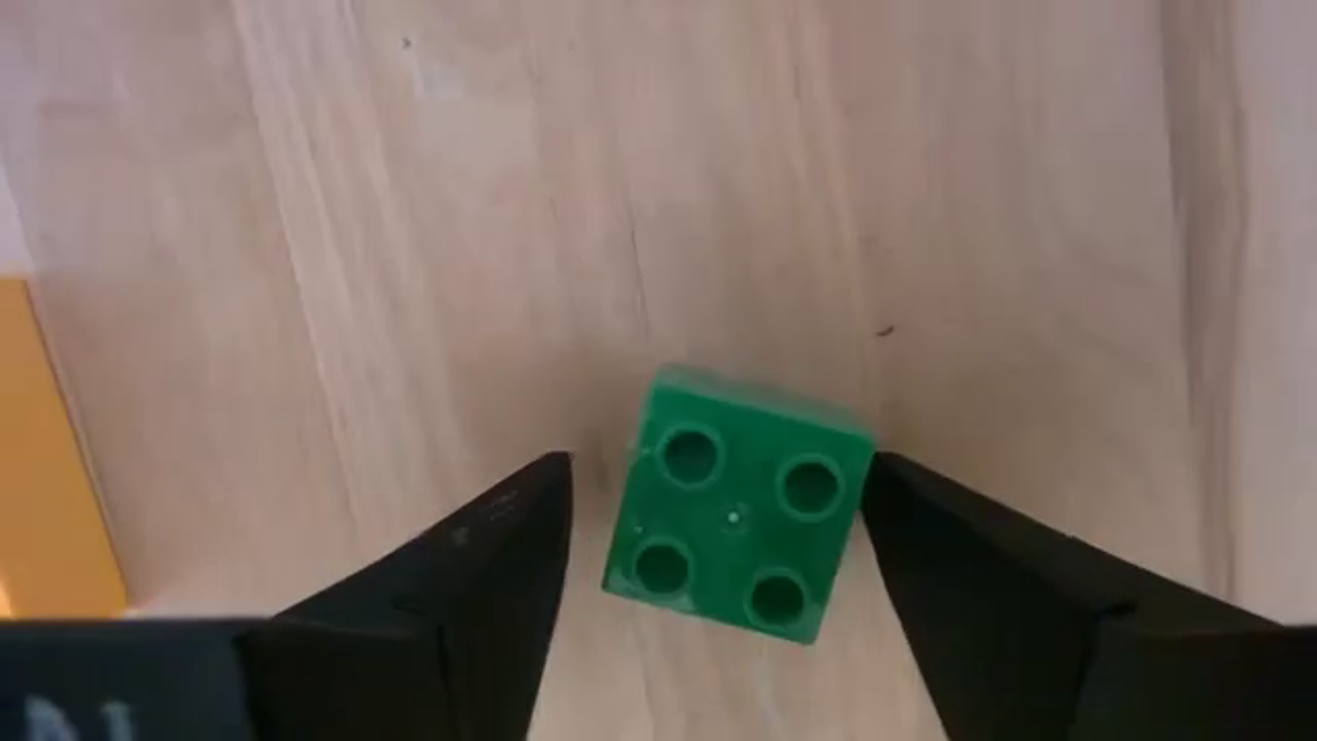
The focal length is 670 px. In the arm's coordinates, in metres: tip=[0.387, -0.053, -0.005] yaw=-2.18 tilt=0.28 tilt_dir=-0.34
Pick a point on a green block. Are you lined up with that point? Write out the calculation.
Green block: pixel (752, 455)
Going straight down, the gripper lands at: (725, 492)
Gap right in the picture ~ 0.003 m
Gap up in the picture ~ 0.007 m
Picture right, in the arm's axes = (cos(yaw), sin(yaw)) = (cos(-2.18), sin(-2.18)) = (-0.572, -0.820)
Picture up, in the arm's axes = (-sin(yaw), cos(yaw)) = (0.820, -0.572)
Move = gap right * picture right + gap up * picture up = 0.003 * (-0.572, -0.820) + 0.007 * (0.820, -0.572) = (0.004, -0.006) m
Target = tip + move = (0.387, -0.053) + (0.004, -0.006) = (0.391, -0.059) m
Length of the move = sqrt(0.004**2 + (-0.006)**2) = 0.007 m
Lined up (within 0.02 m)? 0.007 < 0.02, so yes
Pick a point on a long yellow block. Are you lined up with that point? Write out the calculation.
Long yellow block: pixel (62, 583)
Going straight down, the gripper lands at: (725, 492)
Gap right in the picture ~ -0.127 m
Gap up in the picture ~ -0.022 m
Picture right, in the arm's axes = (cos(yaw), sin(yaw)) = (cos(-2.18), sin(-2.18)) = (-0.572, -0.820)
Picture up, in the arm's axes = (-sin(yaw), cos(yaw)) = (0.820, -0.572)
Move = gap right * picture right + gap up * picture up = -0.127 * (-0.572, -0.820) + (-0.022) * (0.820, -0.572) = (0.055, 0.117) m
Target = tip + move = (0.387, -0.053) + (0.055, 0.117) = (0.442, 0.064) m
Length of the move = sqrt(0.055**2 + 0.117**2) = 0.129 m
Lined up (within 0.02 m)? 0.129 >= 0.02, so no
